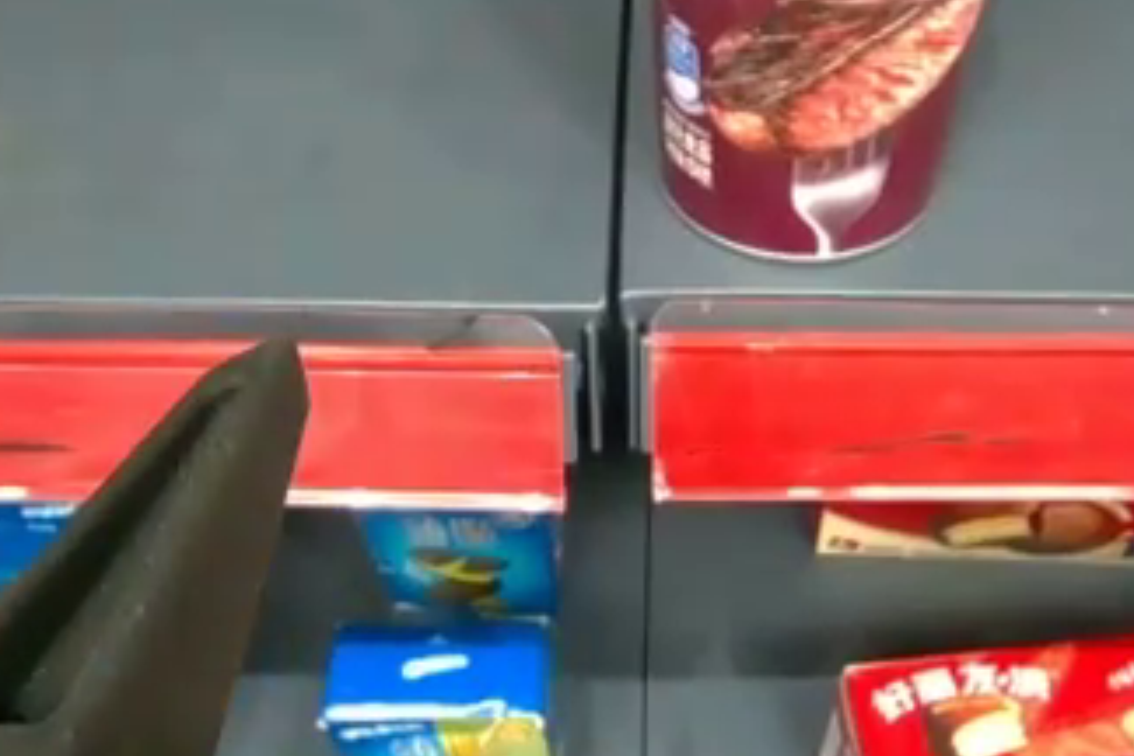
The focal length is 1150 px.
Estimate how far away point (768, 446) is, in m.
0.26
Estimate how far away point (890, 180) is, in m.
0.24
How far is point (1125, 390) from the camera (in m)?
0.26
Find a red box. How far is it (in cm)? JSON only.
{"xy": [1006, 747], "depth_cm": 51.1}
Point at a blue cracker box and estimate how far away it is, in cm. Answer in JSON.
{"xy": [439, 694], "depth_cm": 52.0}
